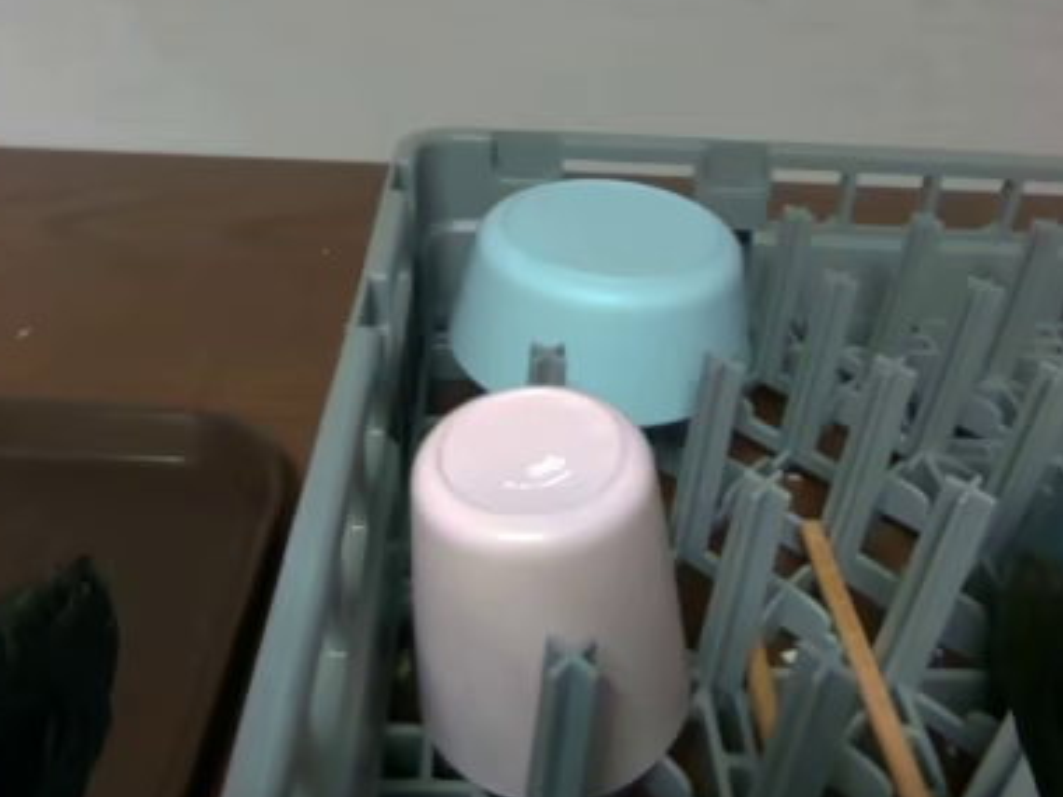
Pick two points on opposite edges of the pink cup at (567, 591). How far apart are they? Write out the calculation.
Actual size ≈ 6.0 cm
Edges: (416, 610), (671, 578)
Size in the image = √((671 − 416)² + (610 − 578)²) = 257 px
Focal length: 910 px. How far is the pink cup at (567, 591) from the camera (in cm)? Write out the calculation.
Distance from the camera = focal length × actual size / size in the image = 910 × 6.0 / 257 = 21.2 cm
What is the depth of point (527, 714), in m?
0.20
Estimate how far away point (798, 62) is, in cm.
59.1
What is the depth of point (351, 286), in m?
0.48
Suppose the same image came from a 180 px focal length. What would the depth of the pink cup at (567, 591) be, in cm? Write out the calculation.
Distance from the camera = focal length × actual size / size in the image = 180 × 6.0 / 257 = 4.2 cm
